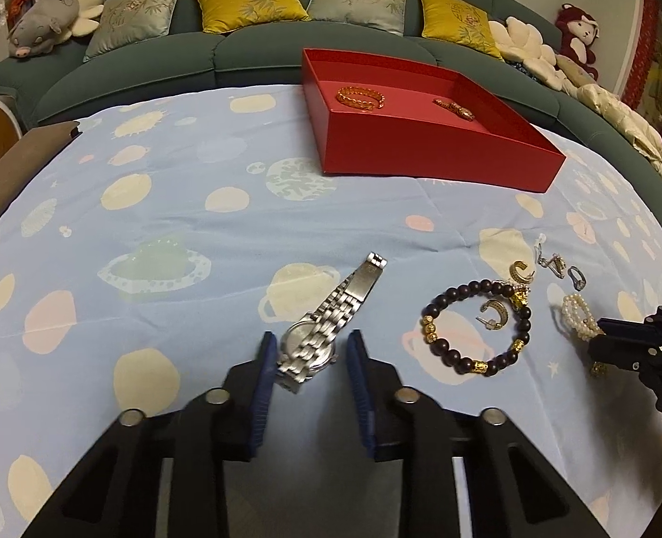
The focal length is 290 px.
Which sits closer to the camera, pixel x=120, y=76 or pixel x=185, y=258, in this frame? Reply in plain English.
Between pixel x=120, y=76 and pixel x=185, y=258, the one that comes first in depth is pixel x=185, y=258.
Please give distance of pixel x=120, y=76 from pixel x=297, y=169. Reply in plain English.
Measured in 3D, the distance from pixel x=120, y=76 to pixel x=297, y=169 is 86.0 cm.
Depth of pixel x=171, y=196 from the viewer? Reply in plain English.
The distance between the camera and pixel x=171, y=196 comes out to 17.7 cm.
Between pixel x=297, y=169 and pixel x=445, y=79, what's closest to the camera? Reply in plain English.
The nearer to the camera, of pixel x=297, y=169 and pixel x=445, y=79, is pixel x=297, y=169.
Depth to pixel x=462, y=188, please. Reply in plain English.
The estimated depth of pixel x=462, y=188 from the camera is 21.5 cm.
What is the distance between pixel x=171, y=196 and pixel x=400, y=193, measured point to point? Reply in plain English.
The real-world distance between pixel x=171, y=196 and pixel x=400, y=193 is approximately 16.1 cm.
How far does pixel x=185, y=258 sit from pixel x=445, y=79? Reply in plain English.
Between pixel x=445, y=79 and pixel x=185, y=258, the distance is 42.7 cm.
